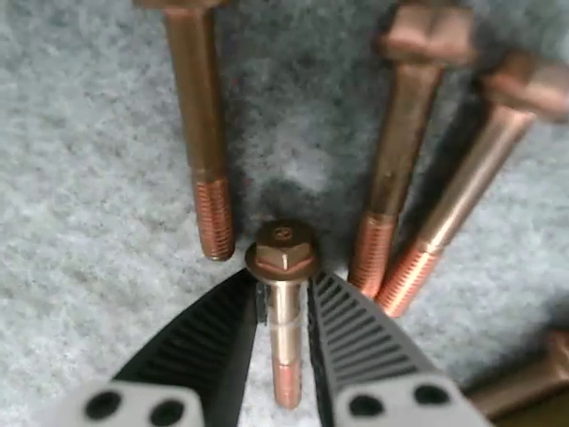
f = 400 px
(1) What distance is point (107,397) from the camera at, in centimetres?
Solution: 7 centimetres.
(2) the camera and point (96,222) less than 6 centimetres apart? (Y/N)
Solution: N.
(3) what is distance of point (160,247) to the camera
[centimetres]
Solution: 13 centimetres.
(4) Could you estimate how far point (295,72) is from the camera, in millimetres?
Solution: 95 millimetres.
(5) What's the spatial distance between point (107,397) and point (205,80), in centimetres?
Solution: 7 centimetres.
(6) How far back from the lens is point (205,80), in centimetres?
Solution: 9 centimetres.
